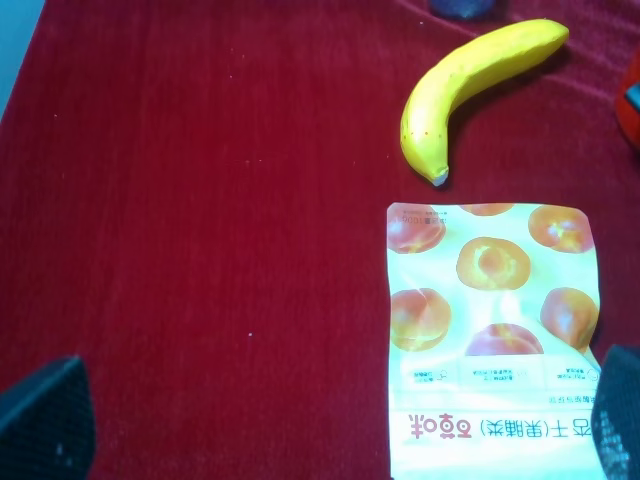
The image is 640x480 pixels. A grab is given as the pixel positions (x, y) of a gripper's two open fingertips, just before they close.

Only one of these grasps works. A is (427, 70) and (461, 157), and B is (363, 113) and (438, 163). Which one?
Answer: A

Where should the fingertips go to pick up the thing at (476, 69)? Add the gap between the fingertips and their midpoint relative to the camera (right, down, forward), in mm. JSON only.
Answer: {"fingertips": [[427, 65], [494, 106]], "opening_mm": 64, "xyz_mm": [106, -125, 480]}

